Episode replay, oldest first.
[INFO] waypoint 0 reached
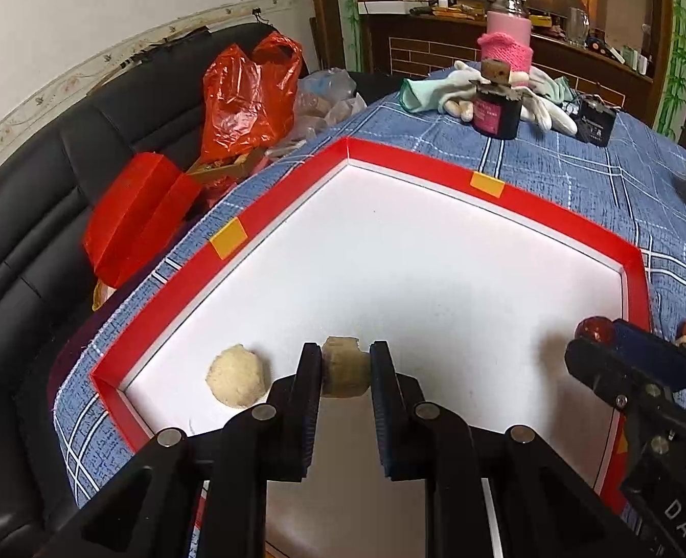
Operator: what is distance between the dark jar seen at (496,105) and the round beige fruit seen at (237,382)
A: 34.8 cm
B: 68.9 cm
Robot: A
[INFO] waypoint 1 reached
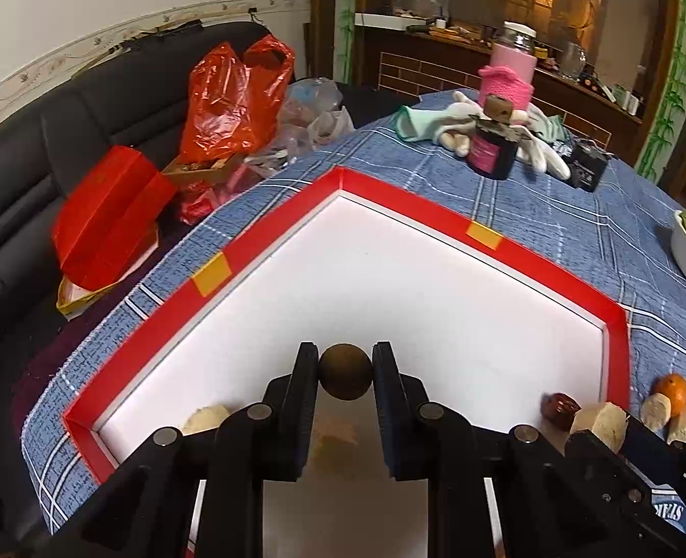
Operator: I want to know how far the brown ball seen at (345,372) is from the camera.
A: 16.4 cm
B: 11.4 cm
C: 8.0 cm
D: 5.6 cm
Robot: B
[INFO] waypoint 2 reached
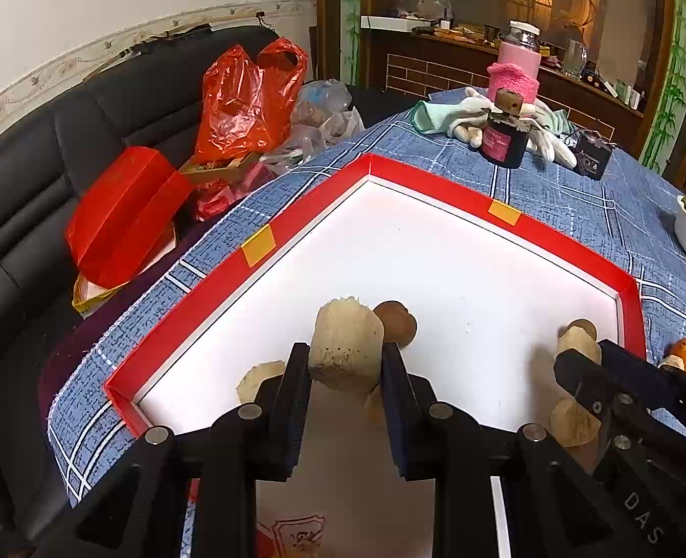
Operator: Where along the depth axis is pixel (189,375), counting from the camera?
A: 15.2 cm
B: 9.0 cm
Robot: A
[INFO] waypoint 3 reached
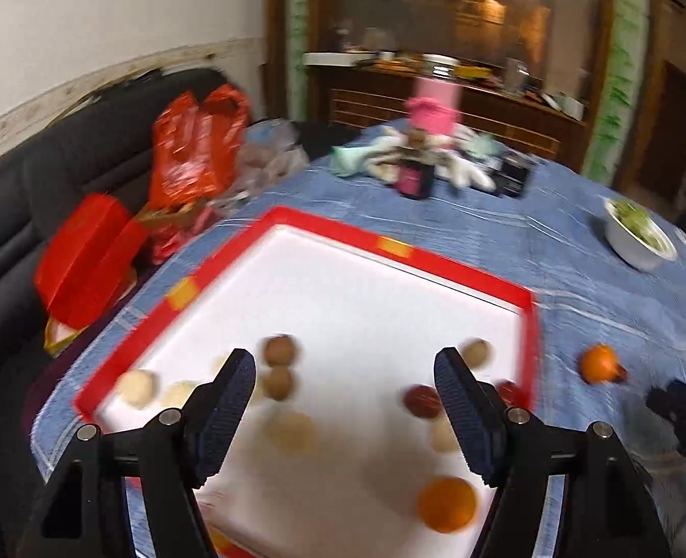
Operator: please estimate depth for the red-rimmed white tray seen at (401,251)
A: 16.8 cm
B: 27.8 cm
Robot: B
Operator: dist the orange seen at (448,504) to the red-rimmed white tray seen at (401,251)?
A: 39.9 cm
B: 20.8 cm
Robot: B
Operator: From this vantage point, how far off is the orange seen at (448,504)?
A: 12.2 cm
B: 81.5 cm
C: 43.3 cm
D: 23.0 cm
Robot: A
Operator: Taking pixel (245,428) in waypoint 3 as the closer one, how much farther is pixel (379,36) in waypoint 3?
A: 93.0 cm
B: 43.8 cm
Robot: A
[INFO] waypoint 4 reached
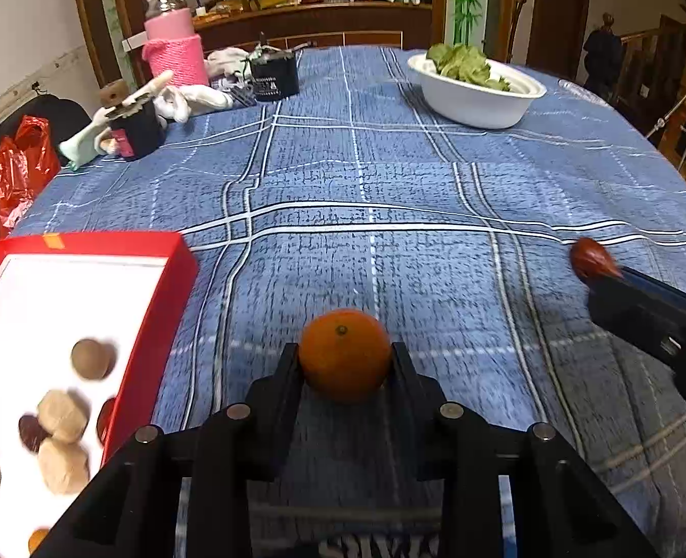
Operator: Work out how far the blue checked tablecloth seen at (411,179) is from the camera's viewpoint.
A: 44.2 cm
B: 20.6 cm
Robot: B
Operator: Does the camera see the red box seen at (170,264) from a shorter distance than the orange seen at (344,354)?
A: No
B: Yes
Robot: A
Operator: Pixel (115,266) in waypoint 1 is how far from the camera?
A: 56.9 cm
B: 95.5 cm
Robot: A
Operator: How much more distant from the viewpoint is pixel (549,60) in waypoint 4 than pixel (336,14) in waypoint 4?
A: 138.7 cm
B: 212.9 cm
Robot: B
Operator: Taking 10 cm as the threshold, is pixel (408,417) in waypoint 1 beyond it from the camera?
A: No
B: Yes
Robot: A
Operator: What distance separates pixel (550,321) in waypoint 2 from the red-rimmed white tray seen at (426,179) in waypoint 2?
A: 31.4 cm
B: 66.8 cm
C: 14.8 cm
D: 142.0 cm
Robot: C
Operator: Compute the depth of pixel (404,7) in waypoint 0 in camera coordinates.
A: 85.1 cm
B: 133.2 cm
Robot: A
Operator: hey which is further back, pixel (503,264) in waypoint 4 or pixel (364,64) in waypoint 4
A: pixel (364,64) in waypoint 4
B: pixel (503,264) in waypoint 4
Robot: A
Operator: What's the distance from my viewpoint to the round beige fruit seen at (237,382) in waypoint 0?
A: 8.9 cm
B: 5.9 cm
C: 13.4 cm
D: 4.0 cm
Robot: C
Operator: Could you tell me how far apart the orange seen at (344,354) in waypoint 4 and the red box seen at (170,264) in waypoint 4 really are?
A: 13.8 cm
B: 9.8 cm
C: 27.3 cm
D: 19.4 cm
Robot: B
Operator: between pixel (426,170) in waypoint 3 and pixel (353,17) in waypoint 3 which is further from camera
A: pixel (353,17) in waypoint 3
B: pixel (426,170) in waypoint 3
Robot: A
